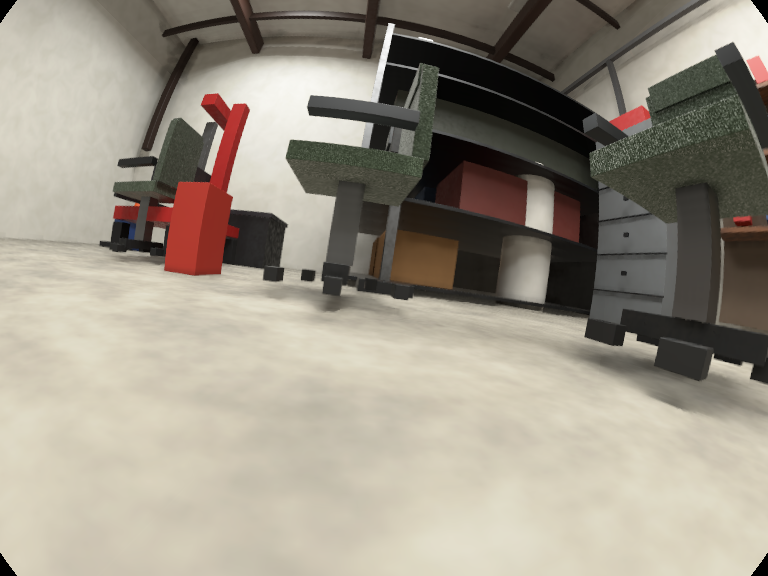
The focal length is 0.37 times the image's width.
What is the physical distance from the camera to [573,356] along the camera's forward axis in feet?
1.892

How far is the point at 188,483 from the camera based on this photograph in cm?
10.3

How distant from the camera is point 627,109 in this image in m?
2.336

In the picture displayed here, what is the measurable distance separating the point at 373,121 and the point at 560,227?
8.354 ft

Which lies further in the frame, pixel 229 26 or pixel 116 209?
pixel 229 26

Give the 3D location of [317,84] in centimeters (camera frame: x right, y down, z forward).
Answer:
(-127.1, -388.9, 429.3)

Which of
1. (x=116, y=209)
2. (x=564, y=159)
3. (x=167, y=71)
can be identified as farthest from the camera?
(x=167, y=71)

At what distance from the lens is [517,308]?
93.99 inches

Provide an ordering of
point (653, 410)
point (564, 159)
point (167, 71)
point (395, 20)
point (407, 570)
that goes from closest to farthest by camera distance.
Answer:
point (407, 570)
point (653, 410)
point (564, 159)
point (395, 20)
point (167, 71)

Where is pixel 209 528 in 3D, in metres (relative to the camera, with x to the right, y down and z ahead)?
(-0.083, 0.115, 0.080)

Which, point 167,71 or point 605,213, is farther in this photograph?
point 167,71

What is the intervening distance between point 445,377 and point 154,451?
347 millimetres

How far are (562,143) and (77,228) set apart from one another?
7480 millimetres

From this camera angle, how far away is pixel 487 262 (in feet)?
16.066

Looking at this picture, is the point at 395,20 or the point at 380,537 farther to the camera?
the point at 395,20

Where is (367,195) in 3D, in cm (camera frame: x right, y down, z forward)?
(-7.0, -39.4, 115.1)

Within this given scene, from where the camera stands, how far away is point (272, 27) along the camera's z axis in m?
3.751

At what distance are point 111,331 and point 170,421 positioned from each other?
0.253 m

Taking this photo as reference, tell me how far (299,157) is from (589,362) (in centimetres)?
98.9

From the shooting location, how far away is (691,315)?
1.120ft

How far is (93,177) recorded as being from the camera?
2.800 meters

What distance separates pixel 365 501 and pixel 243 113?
2.688m

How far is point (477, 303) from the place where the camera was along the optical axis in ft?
7.424
